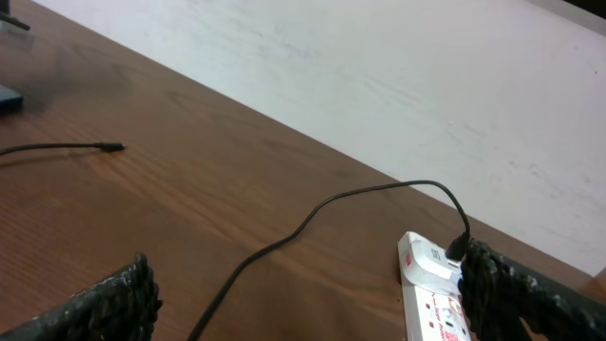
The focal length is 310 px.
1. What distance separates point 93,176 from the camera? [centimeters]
32.1 centimeters
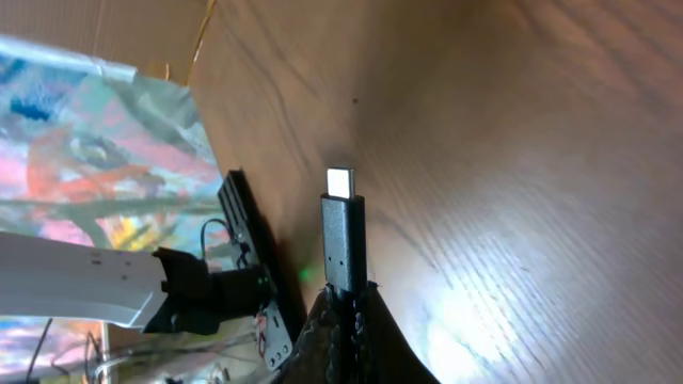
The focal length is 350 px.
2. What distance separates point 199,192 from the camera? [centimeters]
109.8 centimeters
